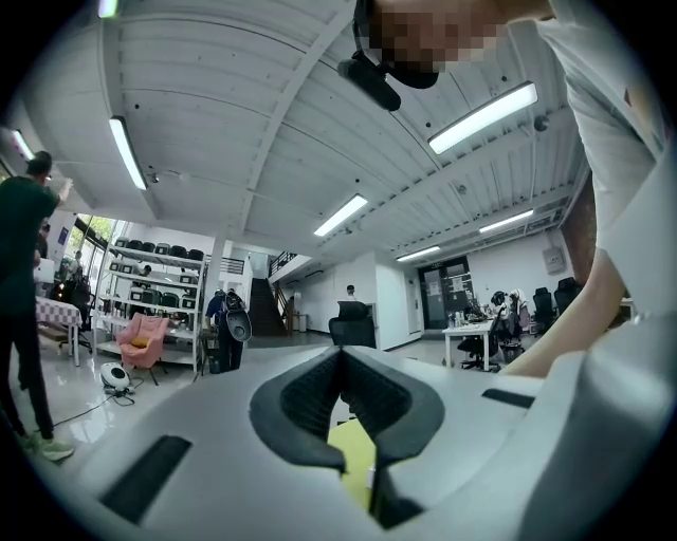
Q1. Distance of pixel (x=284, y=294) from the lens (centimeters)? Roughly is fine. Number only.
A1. 614

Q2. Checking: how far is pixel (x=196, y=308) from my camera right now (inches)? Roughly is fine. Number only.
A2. 78

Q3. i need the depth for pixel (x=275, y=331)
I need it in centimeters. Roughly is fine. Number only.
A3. 507

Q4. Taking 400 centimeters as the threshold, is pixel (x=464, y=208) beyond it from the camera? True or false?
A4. False.

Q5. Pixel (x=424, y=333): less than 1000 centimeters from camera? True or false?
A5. True.

